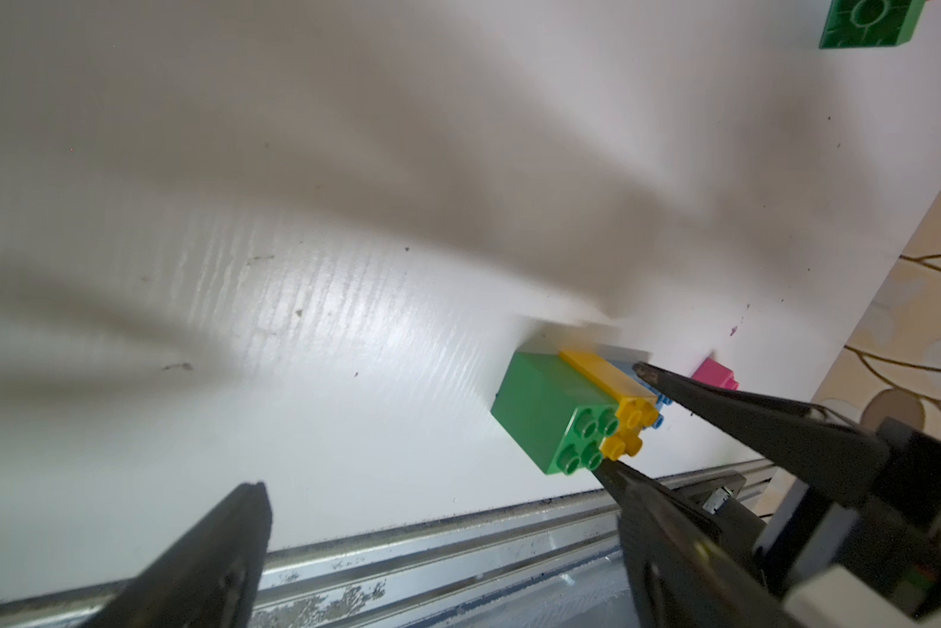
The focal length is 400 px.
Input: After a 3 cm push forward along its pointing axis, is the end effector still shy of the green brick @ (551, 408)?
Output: yes
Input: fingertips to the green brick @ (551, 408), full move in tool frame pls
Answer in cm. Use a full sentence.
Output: Using the gripper's own axes, the move from the fingertips to the green brick @ (551, 408) is 4.3 cm right, 2.8 cm down and 6.0 cm forward.
